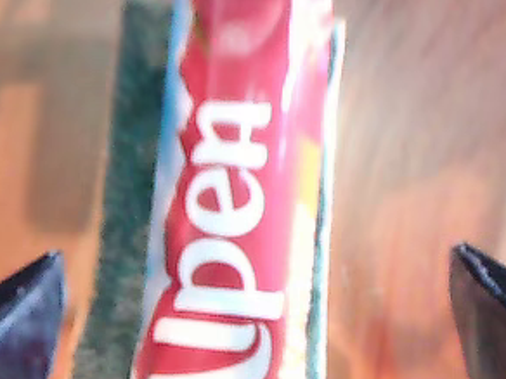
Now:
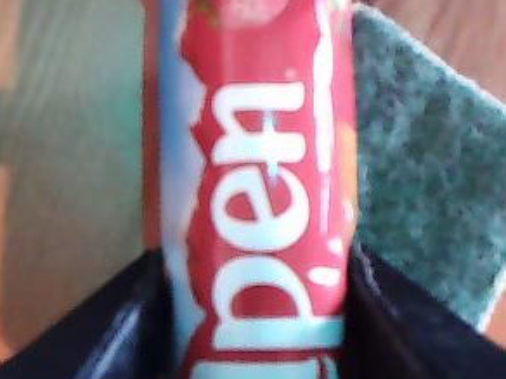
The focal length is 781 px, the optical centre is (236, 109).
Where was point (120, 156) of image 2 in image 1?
[102, 70]
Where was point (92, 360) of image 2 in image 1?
on the gripper
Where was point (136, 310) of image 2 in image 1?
on the gripper
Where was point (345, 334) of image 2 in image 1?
moved
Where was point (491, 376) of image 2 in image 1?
on the gripper
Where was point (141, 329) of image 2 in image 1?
on the gripper
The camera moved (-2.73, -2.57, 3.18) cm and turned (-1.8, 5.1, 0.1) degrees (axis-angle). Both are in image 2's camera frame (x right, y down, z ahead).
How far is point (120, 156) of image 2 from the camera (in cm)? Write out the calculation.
Same point in image 1: (102, 70)
Lens distortion: small
With the camera's turn undone = (102, 70) rotated by (1.8, -5.1, -0.1) degrees = (29, 45)
Parallax in y = 45 − 156 = -111 px
Pixels from centre = 45 − 109 = -64 px
Depth = (focal length × move down − pixels from centre × move ahead) ÷ parallax = (781 × (-2.57) − (-64) × 3.18) ÷ (-111) = (-2007.17 − (-203.52)) ÷ (-111) = -1803.65 ÷ (-111) = 16.2 cm
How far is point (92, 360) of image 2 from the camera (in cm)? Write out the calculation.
Same point in image 1: it moves with the camera, so can't triangulate
Estimated depth ≈ 9.4 cm
